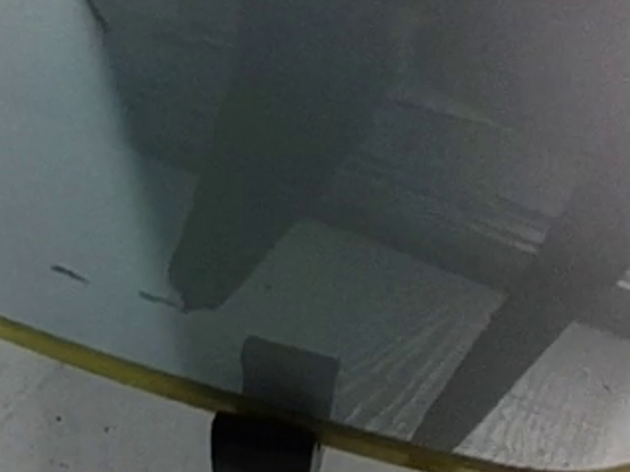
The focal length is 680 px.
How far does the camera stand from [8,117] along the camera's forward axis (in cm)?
5.7

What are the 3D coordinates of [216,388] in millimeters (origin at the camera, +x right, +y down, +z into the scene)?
(-13, 20, 86)

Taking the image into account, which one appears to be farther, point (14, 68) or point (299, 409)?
point (299, 409)

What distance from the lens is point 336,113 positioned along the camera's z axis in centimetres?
5.2

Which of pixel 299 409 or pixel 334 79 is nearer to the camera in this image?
pixel 334 79

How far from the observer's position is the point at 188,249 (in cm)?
6.5

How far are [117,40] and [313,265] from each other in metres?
0.03

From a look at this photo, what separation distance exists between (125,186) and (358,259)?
2.2 cm

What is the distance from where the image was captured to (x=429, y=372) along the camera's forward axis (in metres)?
0.07

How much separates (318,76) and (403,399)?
4.0cm

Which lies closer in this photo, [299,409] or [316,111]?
[316,111]

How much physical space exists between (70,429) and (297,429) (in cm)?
5.6

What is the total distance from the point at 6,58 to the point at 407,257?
0.128 feet

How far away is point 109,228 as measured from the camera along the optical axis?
65 mm

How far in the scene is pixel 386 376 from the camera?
72 millimetres

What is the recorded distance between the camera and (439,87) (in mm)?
49

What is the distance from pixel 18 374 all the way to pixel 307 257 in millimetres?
86

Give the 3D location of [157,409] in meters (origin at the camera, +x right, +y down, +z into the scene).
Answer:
(-0.028, 0.032, 0.119)

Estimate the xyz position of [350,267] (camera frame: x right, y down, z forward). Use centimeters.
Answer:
(0.3, 0.3, 6.2)

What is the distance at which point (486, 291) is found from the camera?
0.06m

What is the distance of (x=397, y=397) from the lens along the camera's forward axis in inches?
2.93
